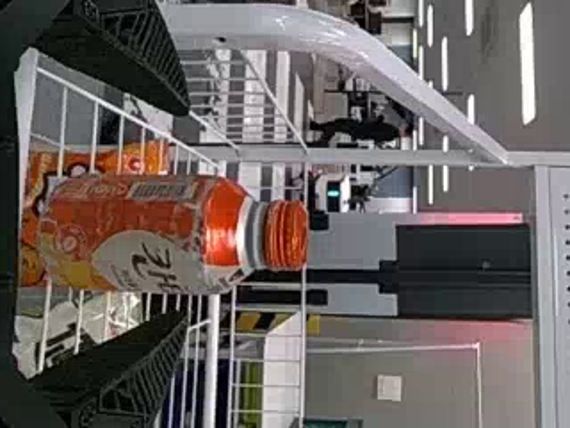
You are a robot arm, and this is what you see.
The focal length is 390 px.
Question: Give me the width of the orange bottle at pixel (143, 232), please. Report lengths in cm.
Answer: Approximately 6.0 cm.

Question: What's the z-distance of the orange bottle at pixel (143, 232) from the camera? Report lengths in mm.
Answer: 182 mm, roughly.

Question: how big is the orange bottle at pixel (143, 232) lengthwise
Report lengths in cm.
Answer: 13.4 cm or so.

